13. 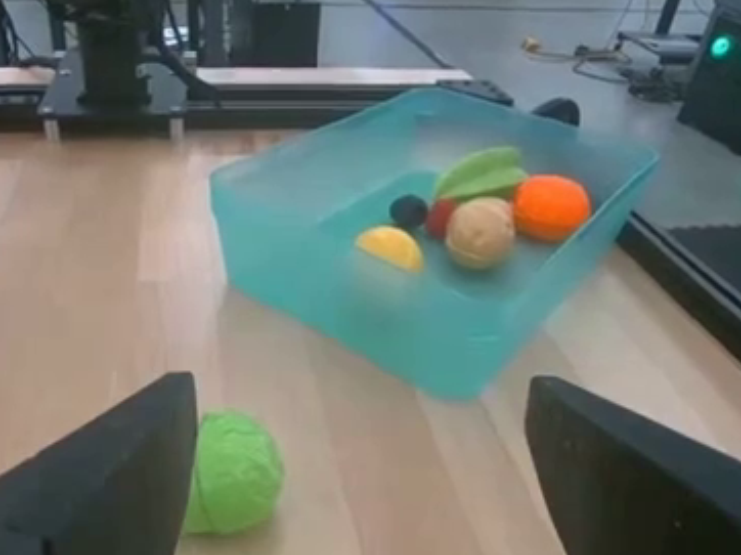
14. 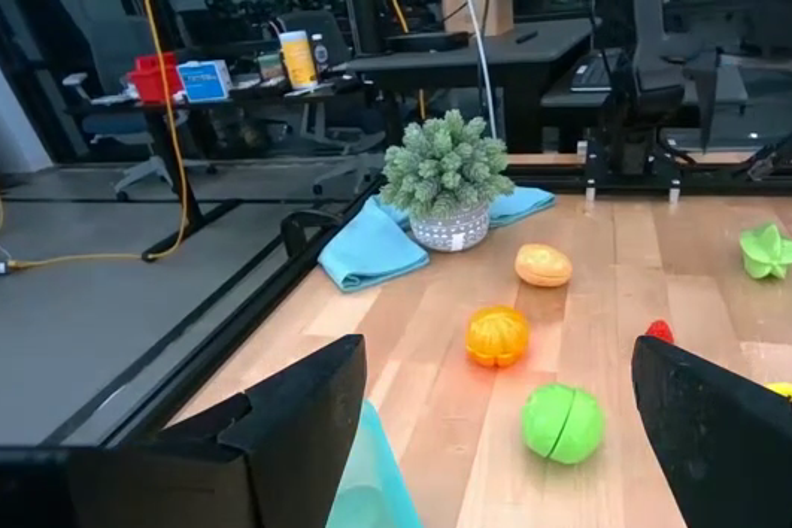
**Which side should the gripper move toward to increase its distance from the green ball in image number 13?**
right

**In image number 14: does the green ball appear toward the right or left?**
right

